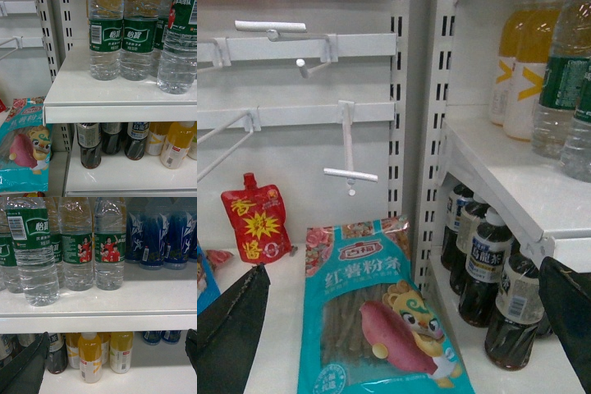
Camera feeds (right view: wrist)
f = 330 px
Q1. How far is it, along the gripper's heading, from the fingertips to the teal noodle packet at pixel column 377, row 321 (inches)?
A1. 8.5 in in the pointing direction.

